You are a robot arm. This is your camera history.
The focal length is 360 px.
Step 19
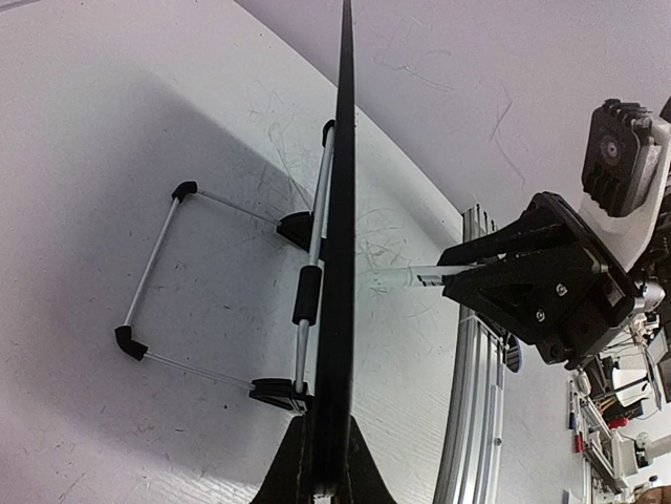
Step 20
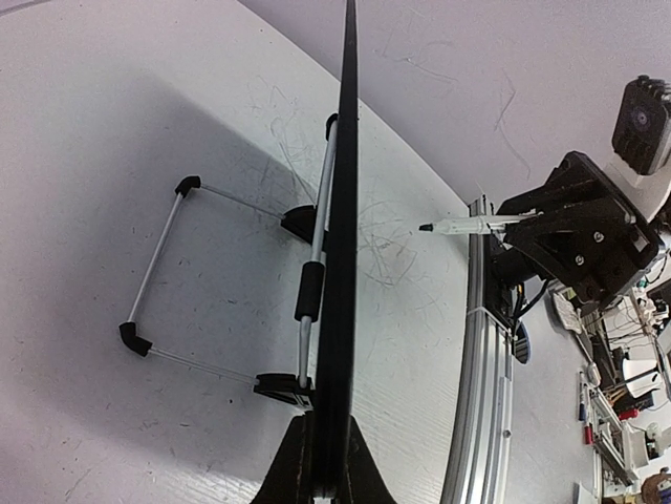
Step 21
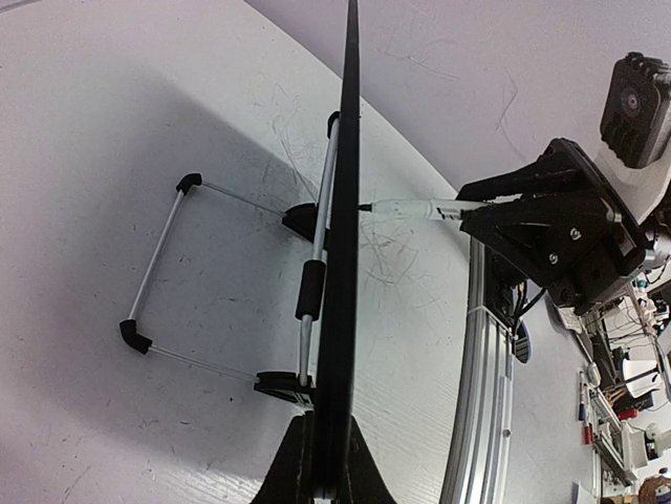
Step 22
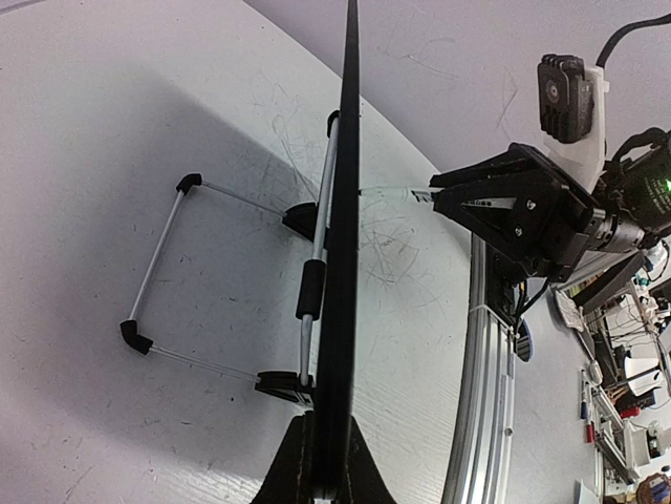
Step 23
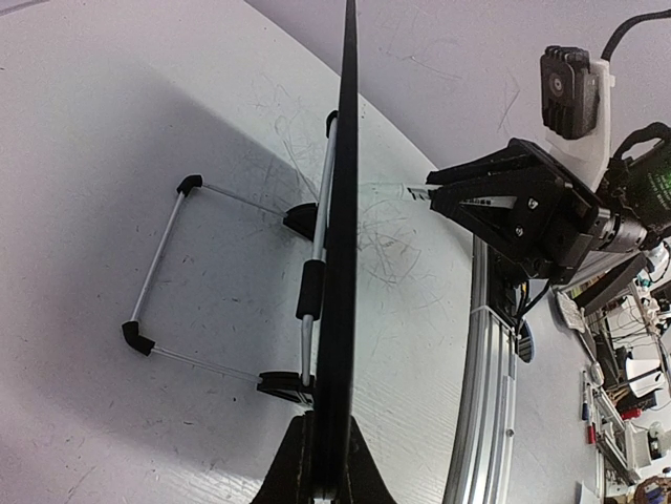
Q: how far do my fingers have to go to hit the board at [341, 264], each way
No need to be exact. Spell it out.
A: right by zero centimetres / up by five centimetres / back by zero centimetres
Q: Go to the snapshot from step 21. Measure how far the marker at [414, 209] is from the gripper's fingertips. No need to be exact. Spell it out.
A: eleven centimetres
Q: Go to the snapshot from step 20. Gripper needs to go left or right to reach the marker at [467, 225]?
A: right
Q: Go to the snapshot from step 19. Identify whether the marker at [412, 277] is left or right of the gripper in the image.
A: right
